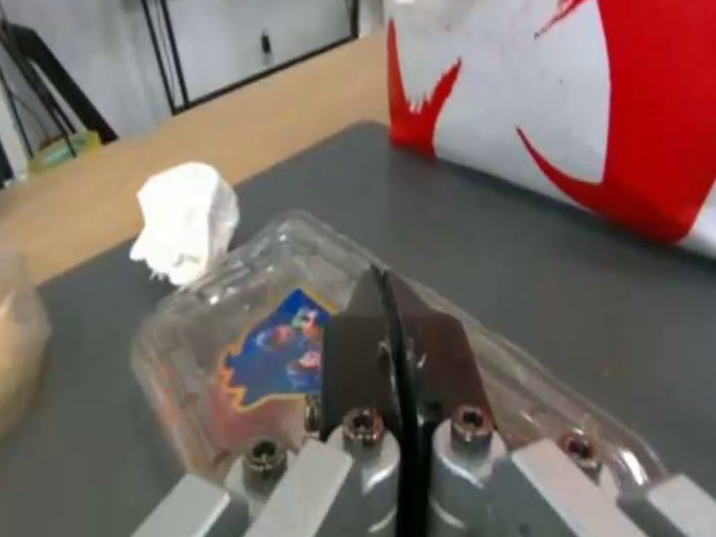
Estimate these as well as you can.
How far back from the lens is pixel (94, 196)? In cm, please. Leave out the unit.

48.2

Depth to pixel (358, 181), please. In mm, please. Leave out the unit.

401

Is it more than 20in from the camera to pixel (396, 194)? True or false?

false

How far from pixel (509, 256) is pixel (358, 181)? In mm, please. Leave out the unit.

147

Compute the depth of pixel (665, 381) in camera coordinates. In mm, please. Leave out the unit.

210

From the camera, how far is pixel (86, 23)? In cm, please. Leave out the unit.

255.6

